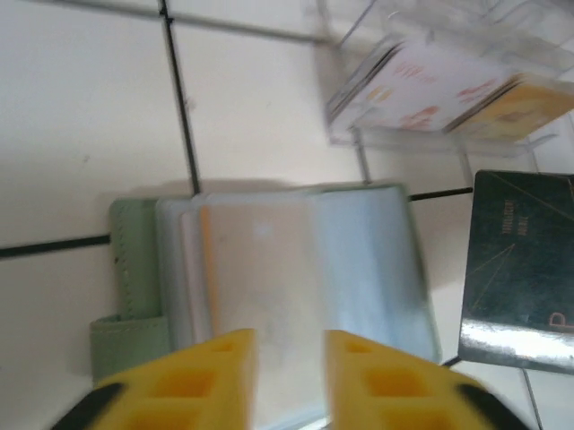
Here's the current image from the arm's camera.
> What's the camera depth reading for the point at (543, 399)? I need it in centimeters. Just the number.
23.5
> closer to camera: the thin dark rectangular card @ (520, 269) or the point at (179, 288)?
point at (179, 288)
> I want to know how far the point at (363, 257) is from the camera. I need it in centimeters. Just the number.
19.0
